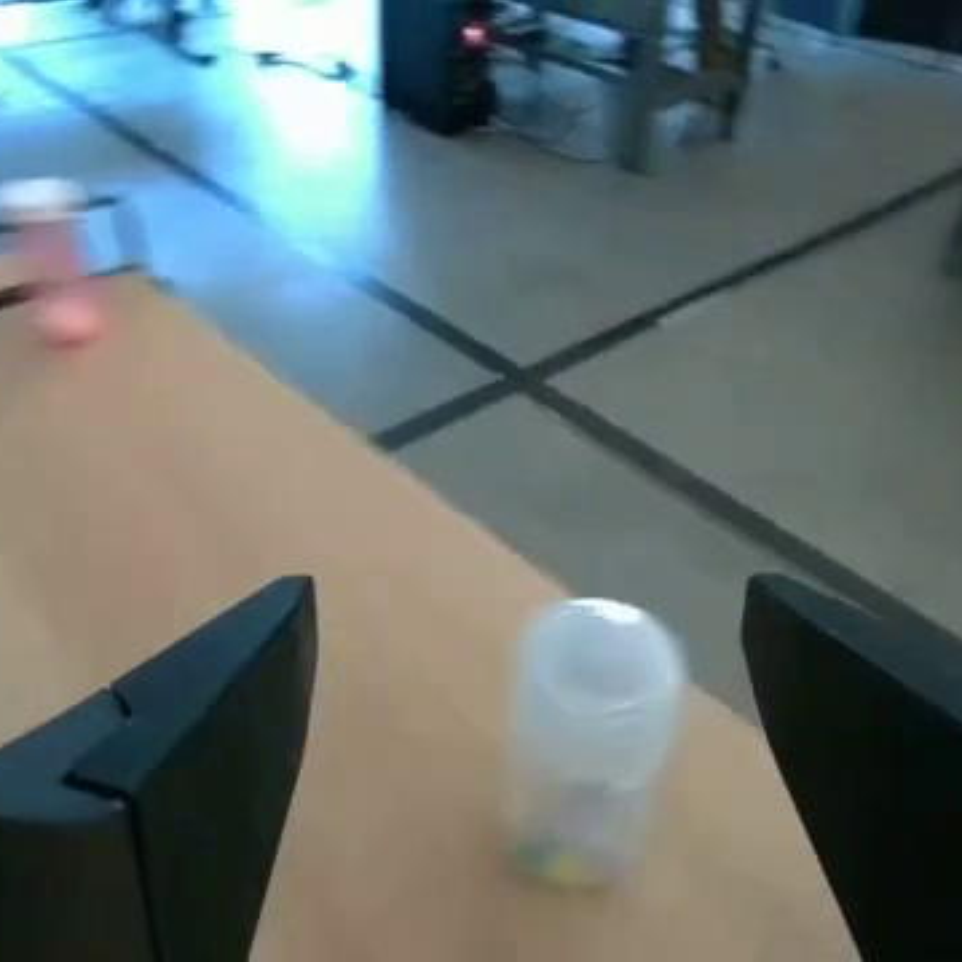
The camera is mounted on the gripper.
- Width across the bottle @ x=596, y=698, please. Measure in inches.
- About 1.2 inches.
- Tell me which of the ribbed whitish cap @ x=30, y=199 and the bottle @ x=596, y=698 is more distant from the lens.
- The ribbed whitish cap.
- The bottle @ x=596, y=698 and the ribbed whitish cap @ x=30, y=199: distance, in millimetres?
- About 283 millimetres.
